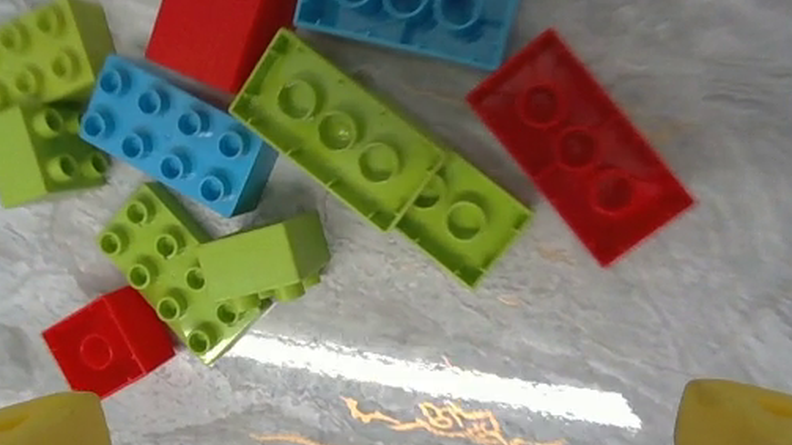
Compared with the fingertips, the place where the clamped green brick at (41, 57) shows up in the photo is higher.
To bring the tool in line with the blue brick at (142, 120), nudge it left.
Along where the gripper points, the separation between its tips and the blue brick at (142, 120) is 127 millimeters.
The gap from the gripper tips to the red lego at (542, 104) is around 112 millimeters.
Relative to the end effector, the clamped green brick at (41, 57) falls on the left.
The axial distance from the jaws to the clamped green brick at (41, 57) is 143 millimeters.
